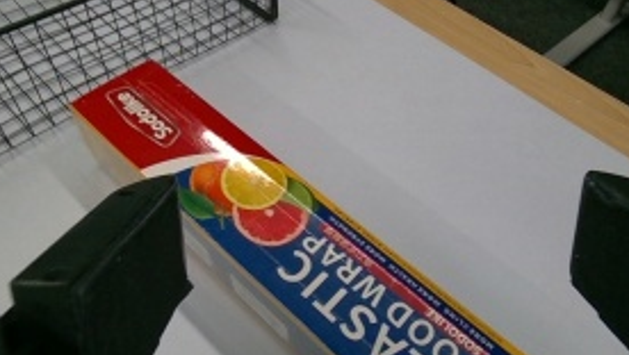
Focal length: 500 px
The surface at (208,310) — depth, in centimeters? Roughly 25.2 centimeters.
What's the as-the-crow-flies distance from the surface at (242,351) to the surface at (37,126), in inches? Roughly 7.8 inches.
